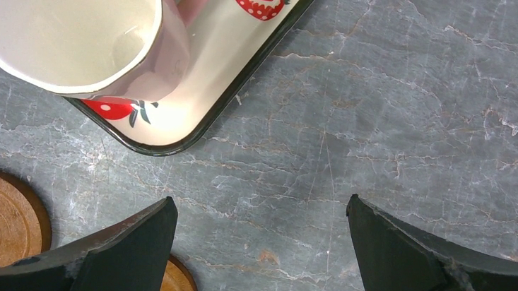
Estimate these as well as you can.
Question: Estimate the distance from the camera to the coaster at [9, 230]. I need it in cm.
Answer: 24.7 centimeters.

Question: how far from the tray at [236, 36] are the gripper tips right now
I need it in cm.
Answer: 15.7 centimeters.

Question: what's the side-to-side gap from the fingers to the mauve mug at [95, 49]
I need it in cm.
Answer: Left: 11.2 centimeters.

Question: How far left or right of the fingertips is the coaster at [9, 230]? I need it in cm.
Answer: Left: 20.7 centimeters.

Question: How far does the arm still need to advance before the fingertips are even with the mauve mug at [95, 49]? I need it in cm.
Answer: 10.9 centimeters.

